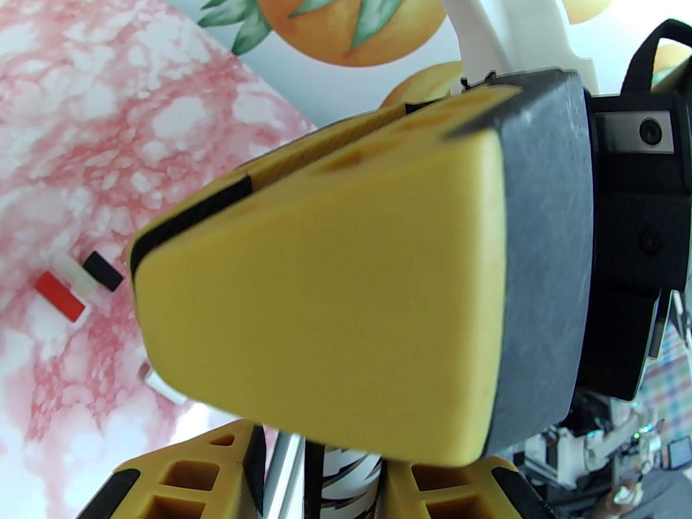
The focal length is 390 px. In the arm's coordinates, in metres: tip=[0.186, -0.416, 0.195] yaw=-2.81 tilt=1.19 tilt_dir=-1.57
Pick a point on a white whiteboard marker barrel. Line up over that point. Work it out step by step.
White whiteboard marker barrel: pixel (342, 479)
Going straight down, the gripper lands at: (291, 421)
Offset right in the image ≈ -0.006 m, ignoring height (the point only appears right of the landing spot because of the viewpoint)
Offset up in the image ≈ -0.016 m
Image right, in the arm's axes = (cos(yaw), sin(yaw)) = (cos(-2.81), sin(-2.81)) = (-0.946, -0.326)
Image up, in the arm's axes = (-sin(yaw), cos(yaw)) = (0.326, -0.946)
Move = offset right × image right + offset up × image up = -0.006 × (-0.946, -0.326) + (-0.016) × (0.326, -0.946) = (0.000, 0.017) m
Goal = tip + move = (0.186, -0.416) + (0.000, 0.017) = (0.186, -0.399) m
Distance to move = √(0.000² + 0.017²) = 0.017 m
Lined up before moving (within 0.02 m)? 0.017 < 0.02, so yes
